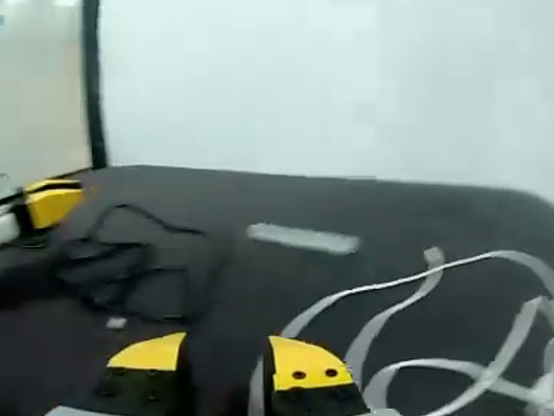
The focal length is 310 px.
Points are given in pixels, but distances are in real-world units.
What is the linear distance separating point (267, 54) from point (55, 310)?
617 millimetres

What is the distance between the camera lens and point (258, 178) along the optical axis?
65.8 cm

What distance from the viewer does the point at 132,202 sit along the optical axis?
20.68 inches

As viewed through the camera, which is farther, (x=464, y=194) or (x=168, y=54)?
(x=168, y=54)

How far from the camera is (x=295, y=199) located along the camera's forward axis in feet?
1.683

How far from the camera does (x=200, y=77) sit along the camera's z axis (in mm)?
704

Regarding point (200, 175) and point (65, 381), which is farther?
point (200, 175)

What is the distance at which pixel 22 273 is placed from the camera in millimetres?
267

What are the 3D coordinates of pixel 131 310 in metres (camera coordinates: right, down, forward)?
(-0.119, 0.088, 0.231)

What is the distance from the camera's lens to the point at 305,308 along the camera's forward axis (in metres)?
0.239

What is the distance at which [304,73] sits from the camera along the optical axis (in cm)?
60.5

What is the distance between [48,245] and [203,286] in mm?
258

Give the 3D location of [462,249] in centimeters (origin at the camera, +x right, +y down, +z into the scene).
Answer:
(21.1, 4.8, 30.5)

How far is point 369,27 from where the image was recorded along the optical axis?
51.5 cm

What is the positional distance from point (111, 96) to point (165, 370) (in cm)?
99.8

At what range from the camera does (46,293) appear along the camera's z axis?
236mm

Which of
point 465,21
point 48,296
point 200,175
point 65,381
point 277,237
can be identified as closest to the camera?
point 65,381

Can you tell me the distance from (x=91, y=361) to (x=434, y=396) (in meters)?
0.221

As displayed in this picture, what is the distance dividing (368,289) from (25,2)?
110.2 cm

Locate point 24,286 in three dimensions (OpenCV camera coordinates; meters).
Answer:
(-0.261, 0.089, 0.242)

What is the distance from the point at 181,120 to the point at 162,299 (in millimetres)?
622

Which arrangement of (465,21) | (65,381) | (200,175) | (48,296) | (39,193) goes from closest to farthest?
(65,381)
(39,193)
(48,296)
(465,21)
(200,175)

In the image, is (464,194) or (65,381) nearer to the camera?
(65,381)
